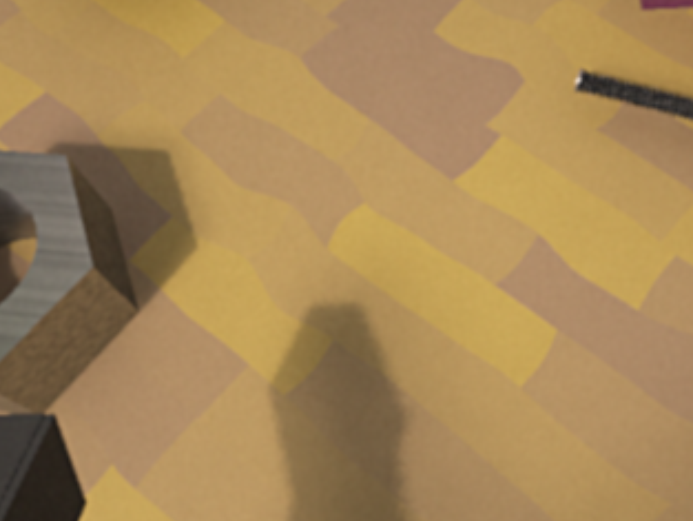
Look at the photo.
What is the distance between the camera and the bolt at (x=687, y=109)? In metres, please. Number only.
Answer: 0.147
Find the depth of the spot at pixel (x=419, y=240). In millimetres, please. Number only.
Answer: 153
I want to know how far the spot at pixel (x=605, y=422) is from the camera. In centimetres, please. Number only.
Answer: 13.6
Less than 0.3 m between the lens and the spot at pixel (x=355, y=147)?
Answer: Yes.
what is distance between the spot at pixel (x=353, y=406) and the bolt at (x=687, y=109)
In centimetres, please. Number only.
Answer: 8.0
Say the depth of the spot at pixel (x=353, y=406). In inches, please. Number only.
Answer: 5.6
